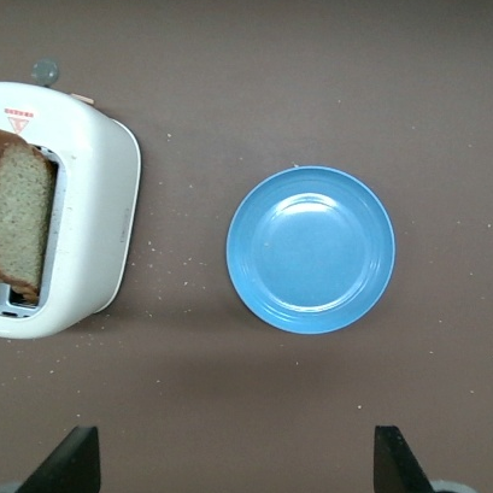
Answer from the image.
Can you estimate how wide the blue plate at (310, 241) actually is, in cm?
About 19.7 cm across.
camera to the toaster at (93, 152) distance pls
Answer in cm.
Approximately 40.3 cm.
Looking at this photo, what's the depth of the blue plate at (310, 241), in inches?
Depth: 22.2 in.
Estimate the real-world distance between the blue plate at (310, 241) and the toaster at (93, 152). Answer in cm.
About 26.8 cm apart.
